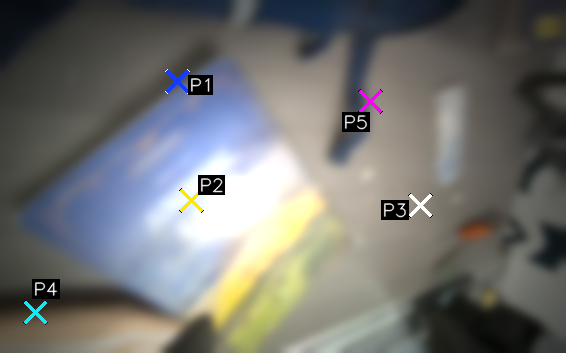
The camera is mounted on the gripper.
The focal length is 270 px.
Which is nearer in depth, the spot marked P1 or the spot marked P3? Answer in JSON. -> {"estimate": "spot marked P1"}
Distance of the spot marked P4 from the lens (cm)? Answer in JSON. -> {"estimate_cm": 17.8}
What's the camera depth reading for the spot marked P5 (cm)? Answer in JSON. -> {"estimate_cm": 28.9}
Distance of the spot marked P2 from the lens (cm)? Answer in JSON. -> {"estimate_cm": 20.8}
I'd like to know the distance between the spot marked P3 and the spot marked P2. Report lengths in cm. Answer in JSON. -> {"estimate_cm": 32.7}
